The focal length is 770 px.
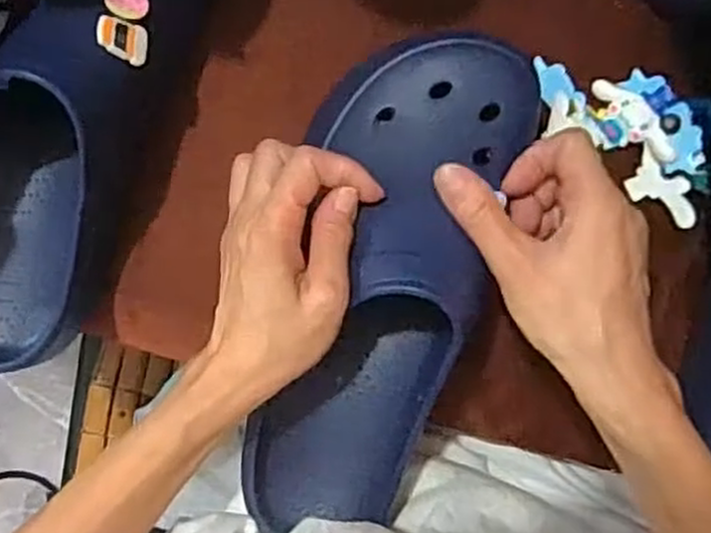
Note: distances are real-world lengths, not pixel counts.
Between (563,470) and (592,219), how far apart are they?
242 millimetres

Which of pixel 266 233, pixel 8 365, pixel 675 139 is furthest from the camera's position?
pixel 675 139

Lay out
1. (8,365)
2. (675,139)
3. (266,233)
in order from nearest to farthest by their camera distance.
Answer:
(266,233) < (8,365) < (675,139)

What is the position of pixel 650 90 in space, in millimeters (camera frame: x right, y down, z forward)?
(161, -99, 463)

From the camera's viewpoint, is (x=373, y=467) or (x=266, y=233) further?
(x=373, y=467)

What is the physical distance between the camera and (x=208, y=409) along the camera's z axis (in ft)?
1.193

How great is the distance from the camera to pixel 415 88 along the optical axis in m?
0.412

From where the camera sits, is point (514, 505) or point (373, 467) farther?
point (514, 505)

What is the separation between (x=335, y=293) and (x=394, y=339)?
3.64 inches

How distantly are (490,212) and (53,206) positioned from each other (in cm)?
23.3

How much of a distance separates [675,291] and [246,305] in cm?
25.5

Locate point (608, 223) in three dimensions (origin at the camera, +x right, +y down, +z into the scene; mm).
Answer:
(111, -20, 372)

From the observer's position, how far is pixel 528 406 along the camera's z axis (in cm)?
48.0

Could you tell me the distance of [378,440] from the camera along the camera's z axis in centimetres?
44.2

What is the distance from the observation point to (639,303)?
0.376 metres

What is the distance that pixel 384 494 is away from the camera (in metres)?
0.436

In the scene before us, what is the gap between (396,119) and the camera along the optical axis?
40.8 cm

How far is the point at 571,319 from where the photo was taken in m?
0.362

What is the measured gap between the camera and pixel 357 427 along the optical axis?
1.455ft

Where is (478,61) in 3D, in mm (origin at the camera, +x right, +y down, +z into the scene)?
(63, -108, 418)

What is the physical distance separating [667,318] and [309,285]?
22.5 centimetres

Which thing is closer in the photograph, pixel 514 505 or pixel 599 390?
pixel 599 390

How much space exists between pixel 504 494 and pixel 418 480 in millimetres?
63
